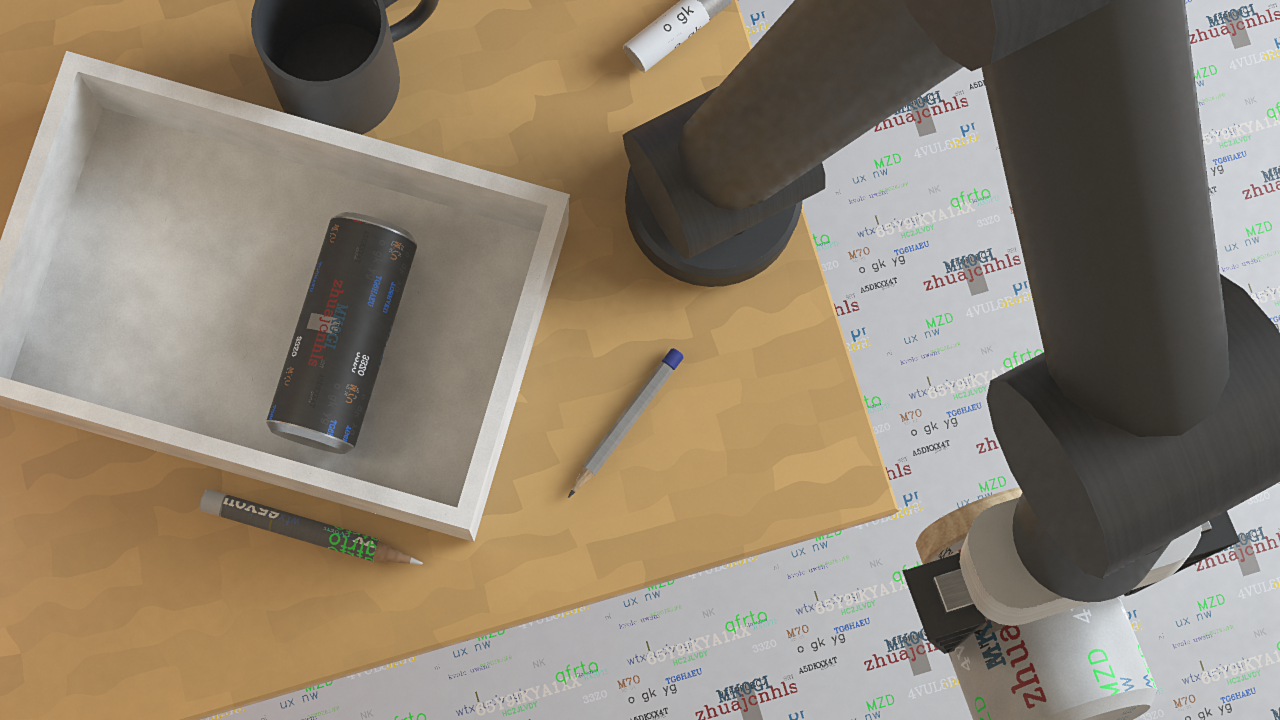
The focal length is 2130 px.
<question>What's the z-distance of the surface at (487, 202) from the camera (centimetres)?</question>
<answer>125 centimeters</answer>
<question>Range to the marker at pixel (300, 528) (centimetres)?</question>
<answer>124 centimeters</answer>
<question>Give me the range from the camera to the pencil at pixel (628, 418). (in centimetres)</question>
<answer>126 centimeters</answer>
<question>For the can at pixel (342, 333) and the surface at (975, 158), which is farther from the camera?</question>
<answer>the surface at (975, 158)</answer>
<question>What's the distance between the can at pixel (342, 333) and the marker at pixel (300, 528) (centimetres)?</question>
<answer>12 centimeters</answer>
